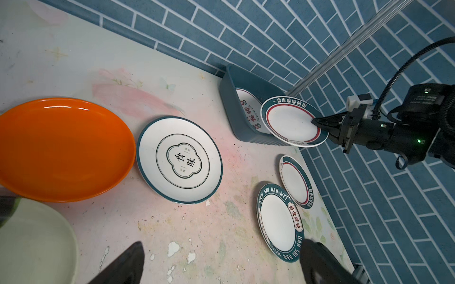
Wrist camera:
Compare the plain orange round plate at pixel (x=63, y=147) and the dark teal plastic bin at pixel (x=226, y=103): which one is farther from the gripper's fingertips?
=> dark teal plastic bin
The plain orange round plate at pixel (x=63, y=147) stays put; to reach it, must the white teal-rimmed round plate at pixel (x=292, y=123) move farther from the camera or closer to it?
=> closer
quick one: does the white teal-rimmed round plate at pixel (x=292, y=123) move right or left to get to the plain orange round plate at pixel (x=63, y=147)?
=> left
